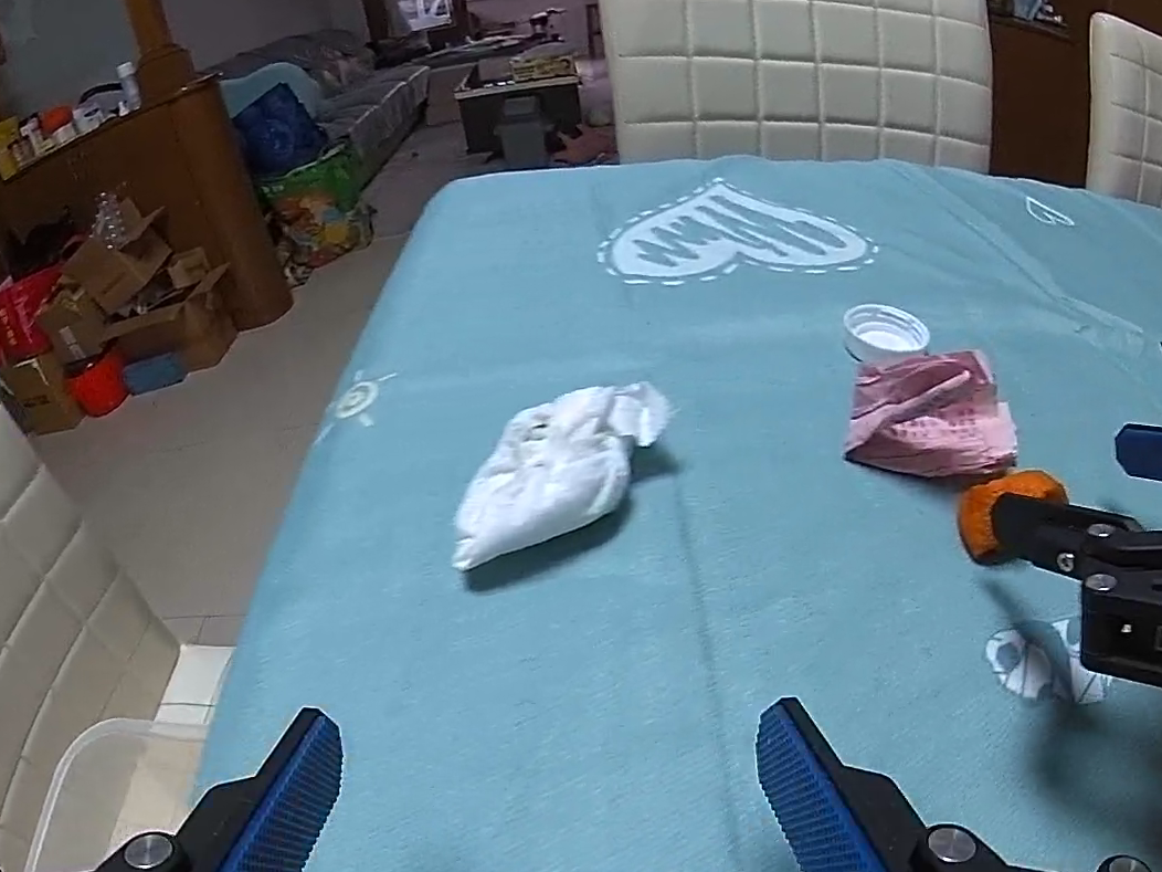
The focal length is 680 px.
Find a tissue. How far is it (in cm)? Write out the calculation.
Position in the image: (559, 473)
Opposite edges: (460, 503), (667, 425)
Size in pixels = sqrt((667 - 460)**2 + (503 - 425)**2) = 221 px
True size ~ 7.3 cm
Distance = focal length * true size / size in pixels = 680 * 7.3 / 221 = 22.5 cm
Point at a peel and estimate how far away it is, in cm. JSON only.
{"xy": [980, 523], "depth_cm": 18.4}
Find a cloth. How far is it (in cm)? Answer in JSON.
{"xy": [550, 622], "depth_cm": 19.9}
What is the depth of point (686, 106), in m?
0.523
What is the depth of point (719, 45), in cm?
48.5
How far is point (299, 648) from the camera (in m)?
0.205
